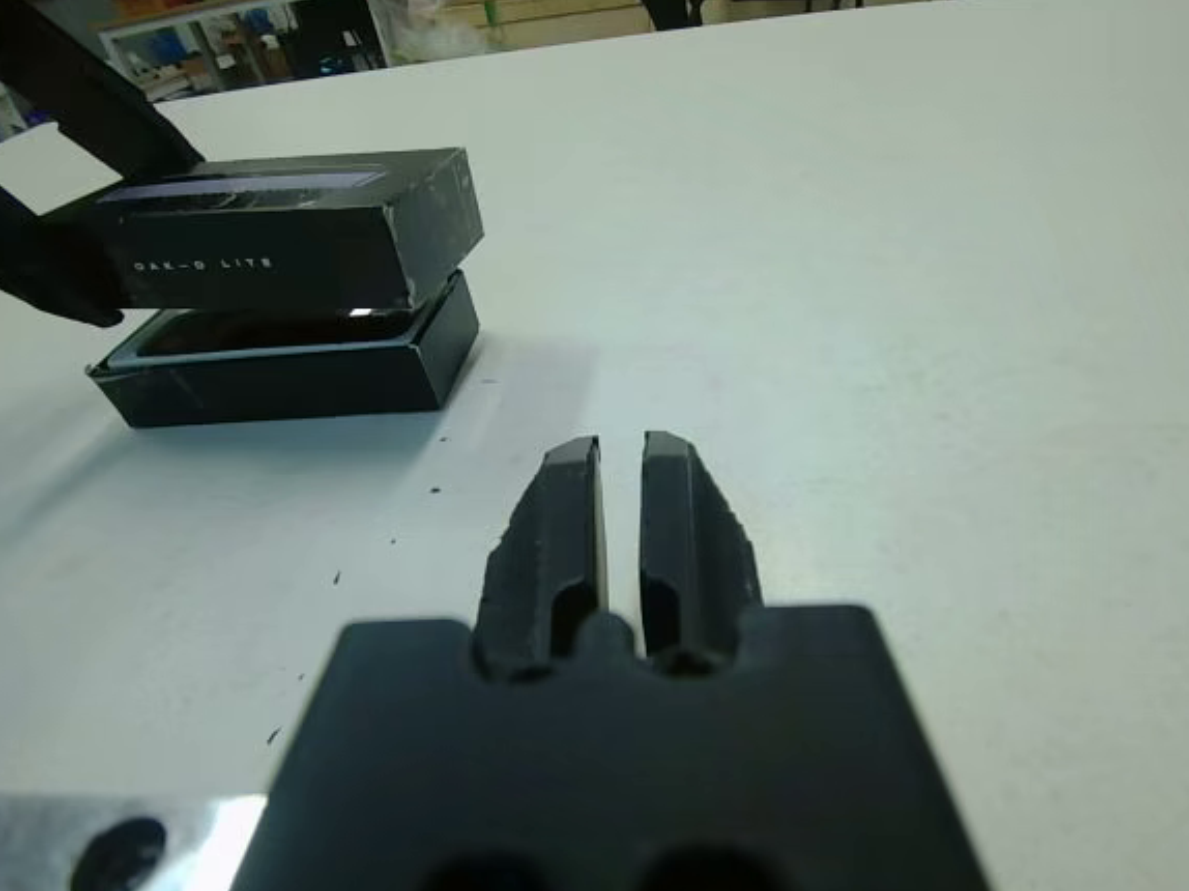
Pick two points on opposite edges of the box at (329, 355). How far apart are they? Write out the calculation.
True size ≈ 13.5 cm
Edge pixels: (100, 387), (475, 336)
Apparent size = √((475 - 100)² + (387 - 336)²) = 378 px
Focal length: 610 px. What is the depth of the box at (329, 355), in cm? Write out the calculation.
Distance from the camera = focal length × true size / apparent size = 610 × 13.5 / 378 = 21.8 cm
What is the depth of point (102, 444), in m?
0.23
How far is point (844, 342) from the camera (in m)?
0.21
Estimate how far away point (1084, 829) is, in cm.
10.4
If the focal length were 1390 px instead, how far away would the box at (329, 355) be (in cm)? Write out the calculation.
Distance from the camera = focal length × true size / apparent size = 1390 × 13.5 / 378 = 49.6 cm
